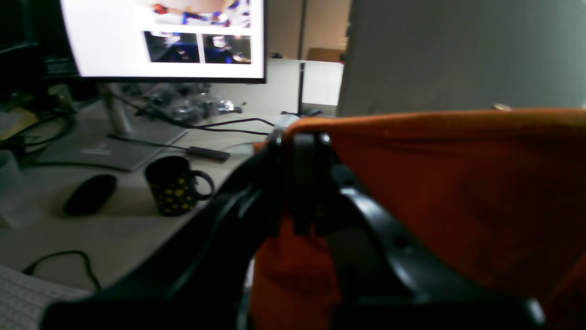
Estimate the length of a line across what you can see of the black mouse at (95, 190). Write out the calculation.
Real size ≈ 10.9 cm
Endpoints: (73, 215), (109, 175)
Size in pixels = sqrt((109 - 73)^2 + (215 - 175)^2) = 54 px
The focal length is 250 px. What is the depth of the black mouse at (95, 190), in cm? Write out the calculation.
Depth = focal length * real size / size in pixels = 250 * 10.9 / 54 = 50.5 cm
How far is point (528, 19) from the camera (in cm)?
59.7
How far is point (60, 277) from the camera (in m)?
0.379
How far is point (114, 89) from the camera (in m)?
0.663
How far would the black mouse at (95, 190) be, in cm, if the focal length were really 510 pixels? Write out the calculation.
Depth = focal length * real size / size in pixels = 510 * 10.9 / 54 = 102.9 cm
